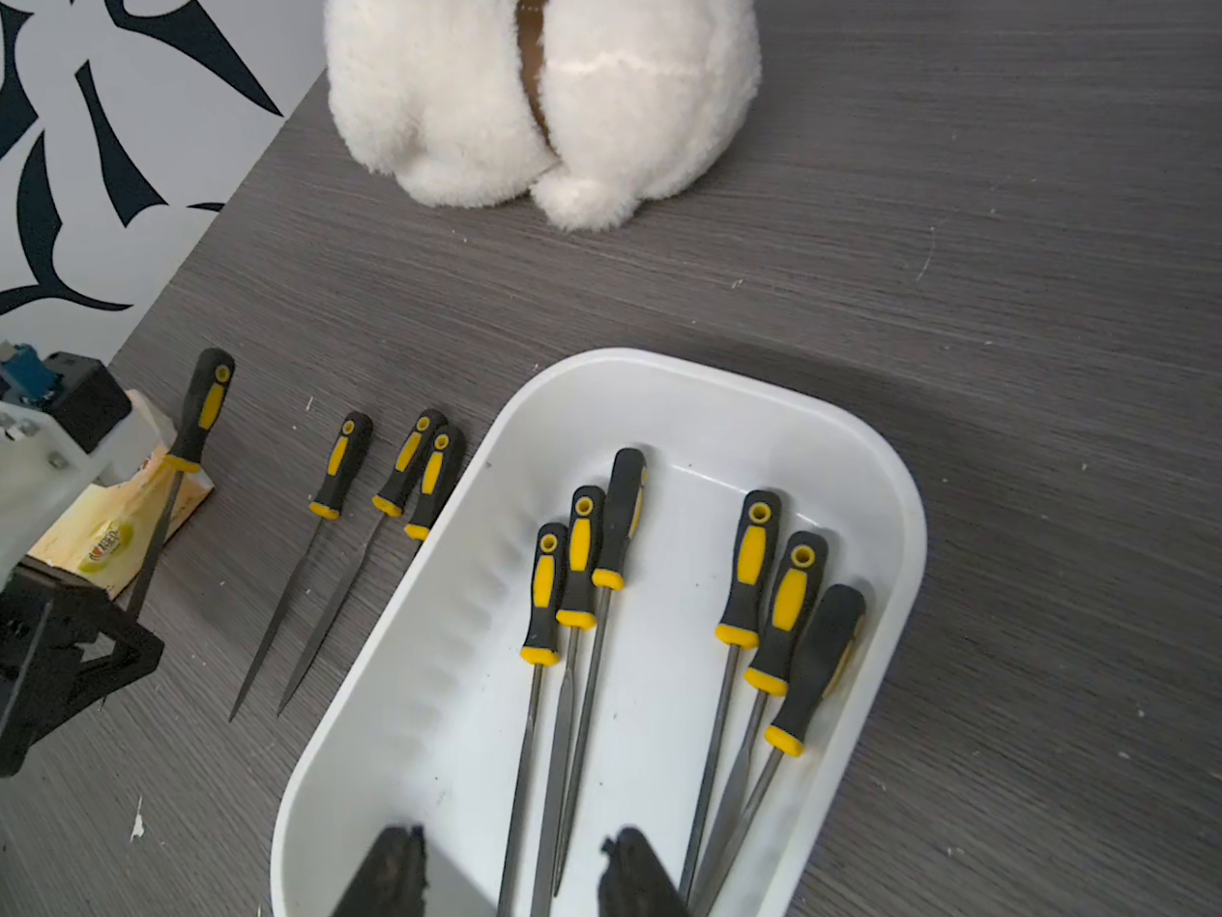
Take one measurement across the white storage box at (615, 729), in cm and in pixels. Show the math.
Physical span ≈ 16.7 cm
Edges: (373, 628), (826, 818)
Span in pixels = √((826 - 373)² + (818 - 628)²) = 491 px
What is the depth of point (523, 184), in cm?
38.6
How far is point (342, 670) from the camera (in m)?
0.344
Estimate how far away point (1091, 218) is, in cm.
28.2
